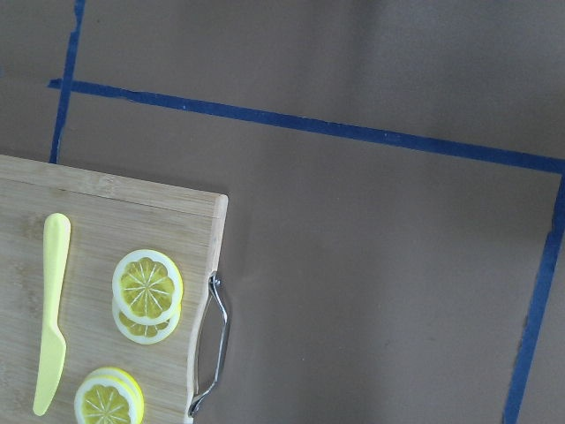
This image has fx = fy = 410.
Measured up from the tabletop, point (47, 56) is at 0 millimeters.
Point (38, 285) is 16 millimeters above the tabletop.
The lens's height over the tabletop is 311 millimeters.
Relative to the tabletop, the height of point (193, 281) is 17 millimeters.
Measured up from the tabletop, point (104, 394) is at 24 millimeters.
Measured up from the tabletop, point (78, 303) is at 17 millimeters.
